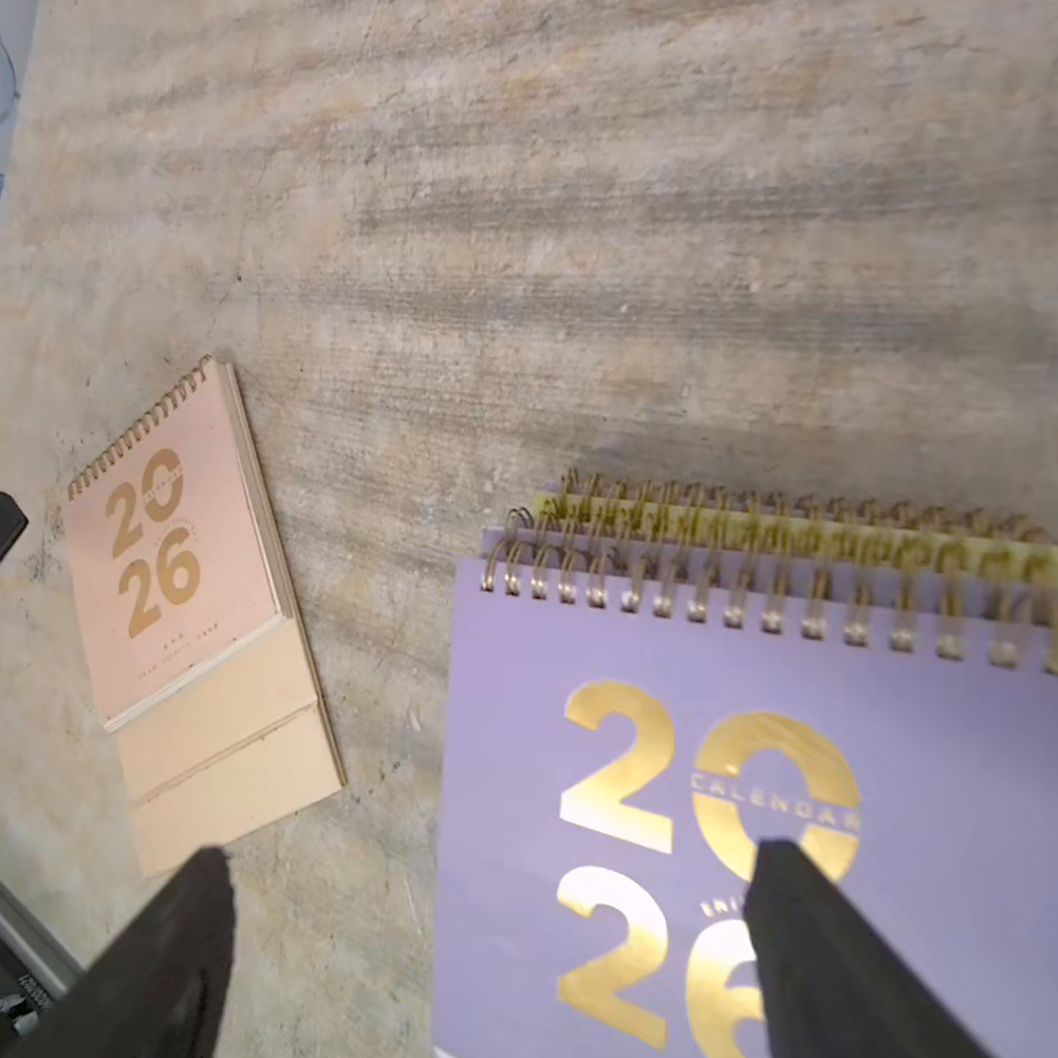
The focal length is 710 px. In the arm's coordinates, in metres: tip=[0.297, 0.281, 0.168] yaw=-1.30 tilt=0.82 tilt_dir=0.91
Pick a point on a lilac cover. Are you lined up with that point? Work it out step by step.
Lilac cover: at (986, 753)
Spot straight below the gripper: (686, 780)
Gap right in the image ≈ 0.059 m
Gap up in the image ≈ 0.012 m
Image right, in the arm's axes = (cos(yaw), sin(yaw)) = (cos(-1.30), sin(-1.30)) = (0.267, -0.964)
Image up, in the arm's axes = (-sin(yaw), cos(yaw)) = (0.964, 0.267)
Move = gap right × image right + gap up × image up = 0.059 × (0.267, -0.964) + 0.012 × (0.964, 0.267) = (0.027, -0.054) m
Target = tip + move = (0.297, 0.281) + (0.027, -0.054) = (0.324, 0.227) m
Distance to move = √(0.027² + (-0.054)²) = 0.060 m
Lined up (within 0.02 m)? 0.060 ≥ 0.02, so no
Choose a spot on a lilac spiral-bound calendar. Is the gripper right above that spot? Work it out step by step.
Lilac spiral-bound calendar: at (846, 678)
Spot straight below the gripper: (686, 780)
Gap right in the image ≈ 0.036 m
Gap up in the image ≈ 0.024 m
Image right, in the arm's axes = (cos(yaw), sin(yaw)) = (cos(-1.30), sin(-1.30)) = (0.267, -0.964)
Image up, in the arm's axes = (-sin(yaw), cos(yaw)) = (0.964, 0.267)
Move = gap right × image right + gap up × image up = 0.036 × (0.267, -0.964) + 0.024 × (0.964, 0.267) = (0.033, -0.028) m
Target = tip + move = (0.297, 0.281) + (0.033, -0.028) = (0.330, 0.253) m
Distance to move = √(0.033² + (-0.028)²) = 0.043 m
Lined up (within 0.02 m)? 0.043 ≥ 0.02, so no
